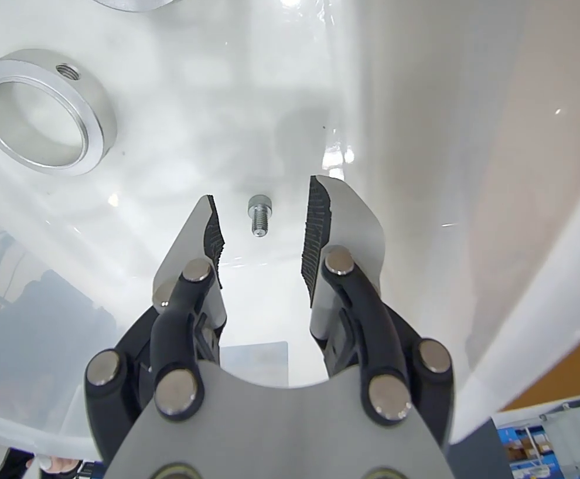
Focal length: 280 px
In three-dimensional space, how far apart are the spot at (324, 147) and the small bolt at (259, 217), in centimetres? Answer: That's roughly 4.8cm.
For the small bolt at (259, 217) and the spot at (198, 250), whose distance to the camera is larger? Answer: The small bolt at (259, 217).
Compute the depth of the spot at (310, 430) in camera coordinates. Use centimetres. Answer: 5.8cm, roughly.
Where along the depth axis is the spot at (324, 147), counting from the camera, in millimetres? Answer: Maybe 126mm.
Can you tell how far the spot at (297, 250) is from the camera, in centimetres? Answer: Estimated at 18.2cm.
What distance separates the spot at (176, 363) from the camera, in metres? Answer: It's roughly 0.065m from the lens.
